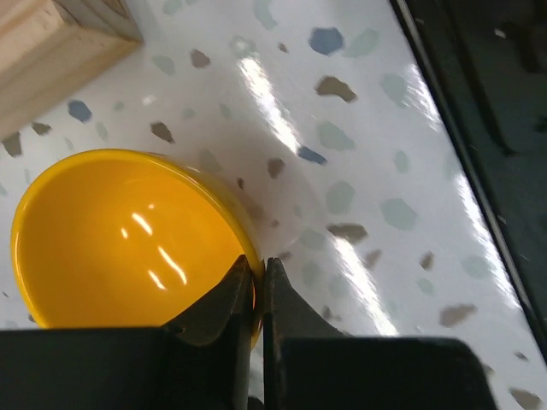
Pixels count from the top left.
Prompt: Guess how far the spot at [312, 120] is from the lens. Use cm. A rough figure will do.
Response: 16 centimetres

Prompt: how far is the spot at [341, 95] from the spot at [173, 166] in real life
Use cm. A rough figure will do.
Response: 9 centimetres

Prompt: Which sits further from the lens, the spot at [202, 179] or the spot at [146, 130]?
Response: The spot at [146, 130]

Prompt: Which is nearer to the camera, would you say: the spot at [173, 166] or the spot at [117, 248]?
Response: The spot at [173, 166]

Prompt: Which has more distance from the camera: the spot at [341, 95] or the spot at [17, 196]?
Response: The spot at [17, 196]

